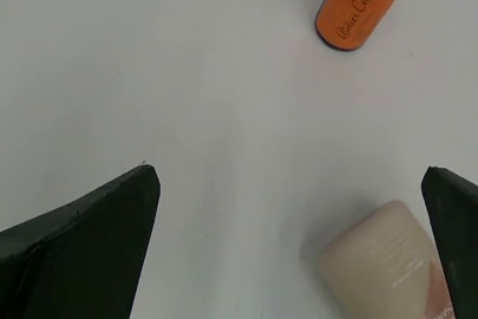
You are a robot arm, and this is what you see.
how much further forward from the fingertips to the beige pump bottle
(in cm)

about 4.4 centimetres

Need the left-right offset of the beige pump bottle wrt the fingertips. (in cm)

right: 5.9 centimetres

